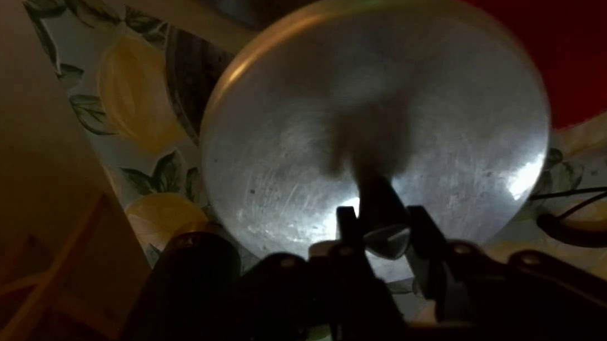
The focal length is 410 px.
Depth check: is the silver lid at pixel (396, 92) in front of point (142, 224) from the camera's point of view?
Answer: Yes.
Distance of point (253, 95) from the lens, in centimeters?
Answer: It's 15.0 cm away.
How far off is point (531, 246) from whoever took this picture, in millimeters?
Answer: Roughly 402 mm from the viewpoint.
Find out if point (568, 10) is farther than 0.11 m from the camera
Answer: Yes.
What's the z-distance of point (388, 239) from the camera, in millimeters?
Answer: Depth: 145 mm.
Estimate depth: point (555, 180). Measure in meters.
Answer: Roughly 0.360 m from the viewpoint.
